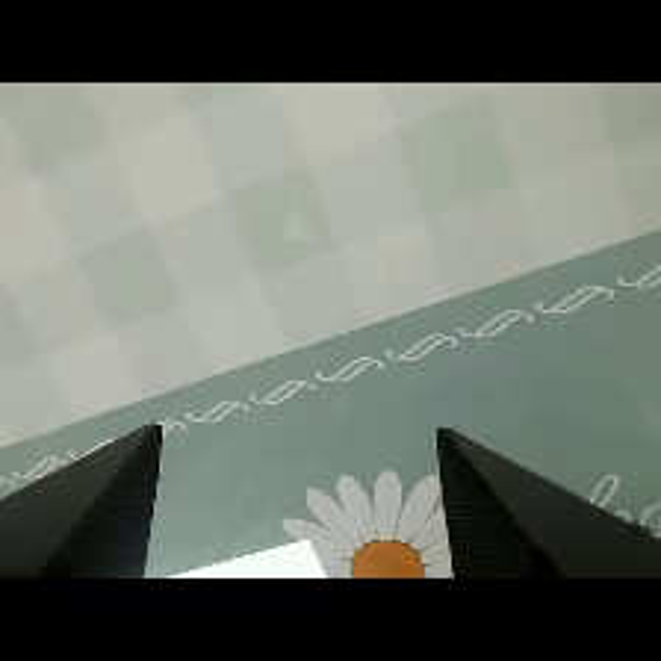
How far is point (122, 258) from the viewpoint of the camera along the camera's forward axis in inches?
12.92

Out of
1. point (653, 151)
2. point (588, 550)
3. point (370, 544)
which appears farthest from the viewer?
point (370, 544)

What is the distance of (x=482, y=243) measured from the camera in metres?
0.306

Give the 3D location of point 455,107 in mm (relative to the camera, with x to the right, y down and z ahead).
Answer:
(60, -95, 287)

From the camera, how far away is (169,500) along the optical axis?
37.4 centimetres

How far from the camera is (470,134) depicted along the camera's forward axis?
0.952 ft

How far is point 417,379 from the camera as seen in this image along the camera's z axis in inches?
13.05

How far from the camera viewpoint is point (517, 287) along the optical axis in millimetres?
311

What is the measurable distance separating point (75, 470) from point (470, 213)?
9.18 inches

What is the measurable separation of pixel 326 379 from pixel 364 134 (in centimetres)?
11.3

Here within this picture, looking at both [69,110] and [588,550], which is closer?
[588,550]

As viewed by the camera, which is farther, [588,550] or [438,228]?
[438,228]

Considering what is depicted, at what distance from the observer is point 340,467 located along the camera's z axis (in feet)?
1.160

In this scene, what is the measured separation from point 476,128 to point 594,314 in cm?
9.7

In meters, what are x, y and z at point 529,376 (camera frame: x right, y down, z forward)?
(0.101, 0.016, 0.324)

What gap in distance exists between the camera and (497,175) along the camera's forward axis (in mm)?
295

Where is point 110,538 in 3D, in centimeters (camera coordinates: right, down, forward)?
(-2.9, 2.9, 10.4)

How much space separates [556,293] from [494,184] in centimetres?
5.6

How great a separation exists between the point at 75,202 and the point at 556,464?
10.07 inches

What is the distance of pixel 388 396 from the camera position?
13.25 inches

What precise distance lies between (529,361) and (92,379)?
0.210m

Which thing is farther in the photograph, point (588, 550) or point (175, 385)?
point (175, 385)

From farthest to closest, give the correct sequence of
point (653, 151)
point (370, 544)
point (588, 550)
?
point (370, 544) > point (653, 151) > point (588, 550)
